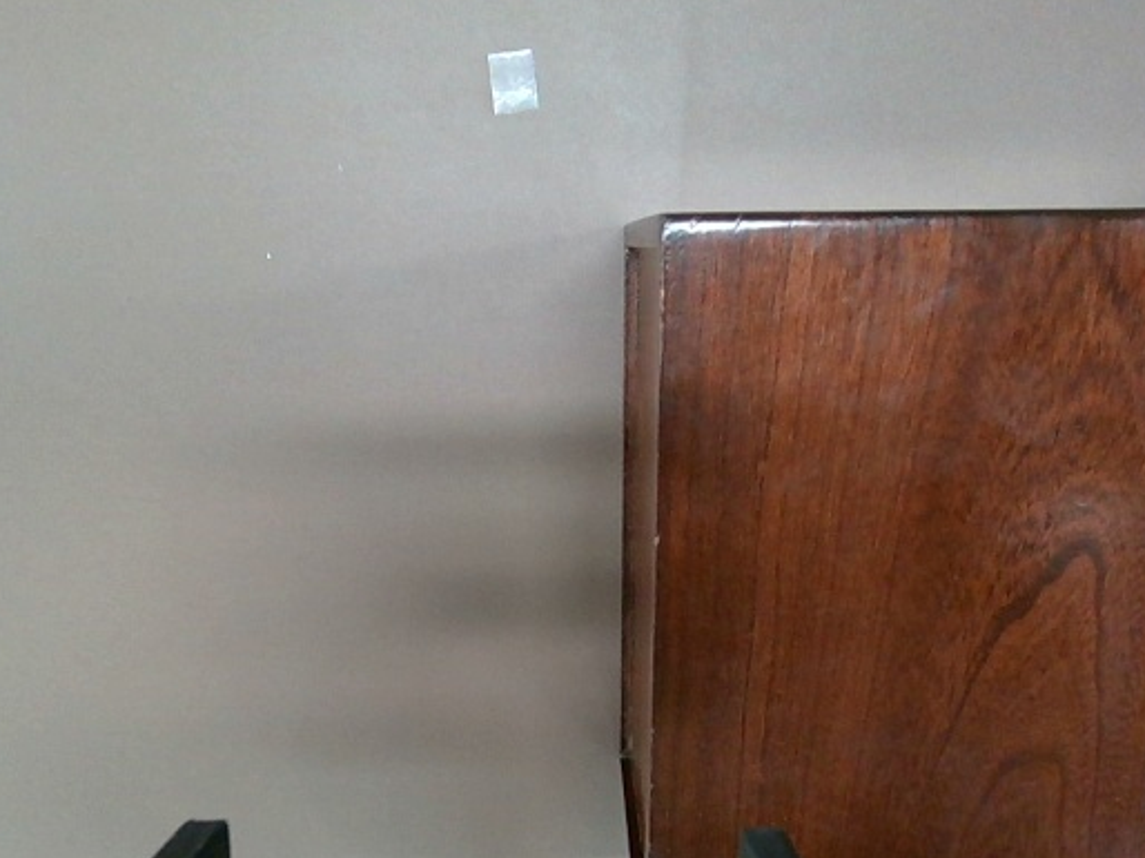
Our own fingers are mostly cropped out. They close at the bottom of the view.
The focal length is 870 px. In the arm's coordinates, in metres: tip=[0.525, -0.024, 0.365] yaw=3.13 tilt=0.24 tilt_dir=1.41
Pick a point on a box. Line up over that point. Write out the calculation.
Box: pixel (936, 602)
Where the gripper would land: (545, 424)
Offset right in the picture ≈ 0.151 m
Offset up in the picture ≈ -0.023 m
Picture right, in the arm's axes = (cos(yaw), sin(yaw)) = (cos(3.13), sin(3.13)) = (-1.000, 0.012)
Picture up, in the arm's axes = (-sin(yaw), cos(yaw)) = (-0.012, -1.000)
Move = offset right * picture right + offset up * picture up = 0.151 * (-1.000, 0.012) + (-0.023) * (-0.012, -1.000) = (-0.151, 0.025) m
New position = tip + move = (0.525, -0.024) + (-0.151, 0.025) = (0.374, 0.001) m
Distance to move = sqrt((-0.151)^2 + 0.025^2) = 0.153 m
Already lined up (within 0.02 m)? 0.153 >= 0.02, so no
